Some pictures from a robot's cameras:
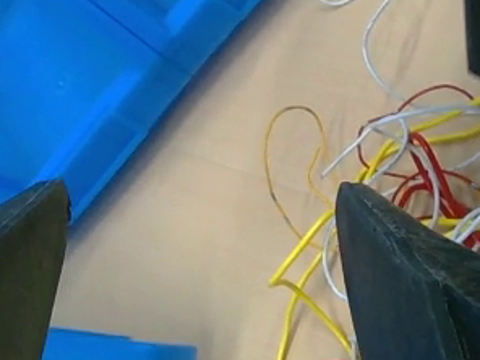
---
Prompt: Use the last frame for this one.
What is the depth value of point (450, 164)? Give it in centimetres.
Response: 28.9 centimetres

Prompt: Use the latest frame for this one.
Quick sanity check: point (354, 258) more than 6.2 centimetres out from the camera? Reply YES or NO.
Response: YES

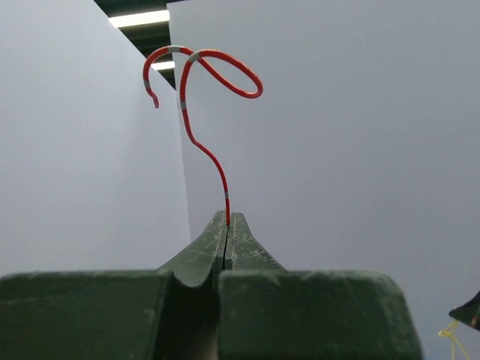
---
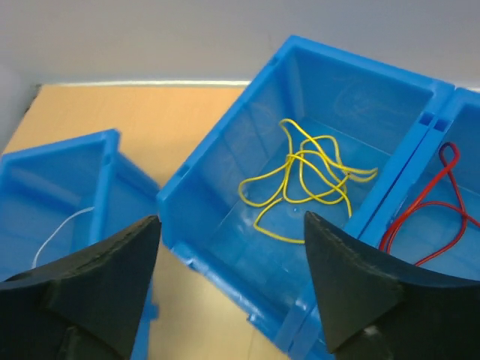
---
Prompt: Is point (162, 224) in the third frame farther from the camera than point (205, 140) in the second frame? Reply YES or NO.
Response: NO

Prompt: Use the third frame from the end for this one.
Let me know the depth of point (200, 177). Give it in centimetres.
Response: 36.1 centimetres

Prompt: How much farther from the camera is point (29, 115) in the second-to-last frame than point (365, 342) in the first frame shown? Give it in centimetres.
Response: 20.7 centimetres

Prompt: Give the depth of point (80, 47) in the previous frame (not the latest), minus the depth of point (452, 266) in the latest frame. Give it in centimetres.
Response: 18.4 centimetres

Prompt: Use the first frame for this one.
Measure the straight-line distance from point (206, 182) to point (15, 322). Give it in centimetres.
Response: 24.6 centimetres

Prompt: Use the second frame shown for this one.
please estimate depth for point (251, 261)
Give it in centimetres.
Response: 8.3 centimetres

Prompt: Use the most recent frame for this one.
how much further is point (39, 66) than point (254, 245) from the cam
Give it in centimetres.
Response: 20.4 centimetres

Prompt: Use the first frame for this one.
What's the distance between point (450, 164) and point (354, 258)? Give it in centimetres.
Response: 17.4 centimetres

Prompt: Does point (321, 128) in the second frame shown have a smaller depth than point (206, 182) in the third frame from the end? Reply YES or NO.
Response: NO

